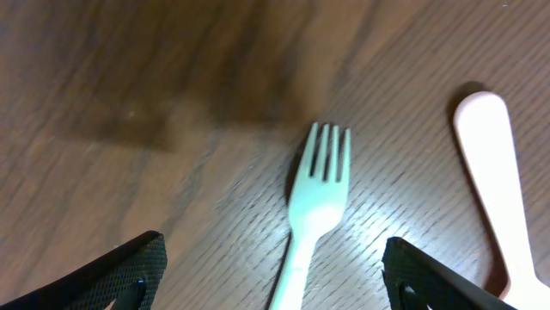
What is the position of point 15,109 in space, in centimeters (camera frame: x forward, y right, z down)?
(11.9, -11.1, -1.9)

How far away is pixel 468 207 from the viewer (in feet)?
0.463

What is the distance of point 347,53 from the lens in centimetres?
11.8

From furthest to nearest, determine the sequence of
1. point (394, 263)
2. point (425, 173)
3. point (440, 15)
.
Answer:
1. point (425, 173)
2. point (440, 15)
3. point (394, 263)

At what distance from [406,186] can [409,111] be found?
0.037 m

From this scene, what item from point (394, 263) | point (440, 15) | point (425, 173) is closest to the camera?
point (394, 263)

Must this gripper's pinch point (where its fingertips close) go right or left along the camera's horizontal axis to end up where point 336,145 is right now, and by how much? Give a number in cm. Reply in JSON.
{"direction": "right", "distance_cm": 2.9}

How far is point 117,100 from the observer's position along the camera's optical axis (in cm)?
12.0

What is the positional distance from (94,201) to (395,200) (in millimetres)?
147

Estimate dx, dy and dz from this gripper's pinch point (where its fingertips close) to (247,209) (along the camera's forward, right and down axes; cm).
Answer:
(4.2, -1.2, -0.8)

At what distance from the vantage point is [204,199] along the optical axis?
135mm

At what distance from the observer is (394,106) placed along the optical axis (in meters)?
0.125

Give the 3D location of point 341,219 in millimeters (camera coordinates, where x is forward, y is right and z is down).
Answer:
(140, 35, 33)

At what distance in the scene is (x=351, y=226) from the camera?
0.142 metres

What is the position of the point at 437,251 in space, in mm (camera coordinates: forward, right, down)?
(148, 89, 52)

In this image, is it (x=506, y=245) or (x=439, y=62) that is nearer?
(x=439, y=62)

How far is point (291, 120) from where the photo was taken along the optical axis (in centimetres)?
12.5

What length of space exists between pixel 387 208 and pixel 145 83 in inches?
5.00

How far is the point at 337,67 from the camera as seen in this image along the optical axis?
119 millimetres

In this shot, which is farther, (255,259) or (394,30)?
(255,259)

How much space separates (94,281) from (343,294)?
0.426ft

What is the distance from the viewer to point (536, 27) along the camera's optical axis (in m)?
0.117

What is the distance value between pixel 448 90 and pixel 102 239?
0.588 feet

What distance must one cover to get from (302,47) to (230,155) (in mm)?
56

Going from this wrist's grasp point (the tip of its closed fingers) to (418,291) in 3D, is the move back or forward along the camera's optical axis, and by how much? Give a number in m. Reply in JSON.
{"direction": "back", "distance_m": 0.017}

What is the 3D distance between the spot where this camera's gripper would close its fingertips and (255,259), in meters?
0.055

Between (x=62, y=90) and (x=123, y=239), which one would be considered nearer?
(x=62, y=90)
